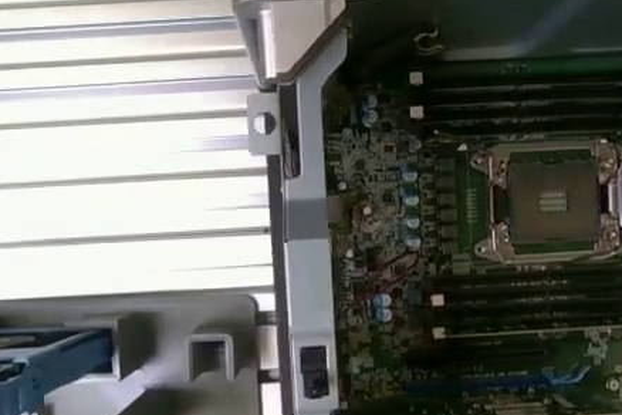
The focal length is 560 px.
Is the small square chip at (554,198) thinner than 3 centimetres in width? Yes or no? Answer: No.
Would the motherboard at (551,229) have to shift to the right or to the left to be centred horizontally in the shot? Answer: Left.
Determine whether the small square chip must move left or right to become horizontally centred in the image. Answer: Left.
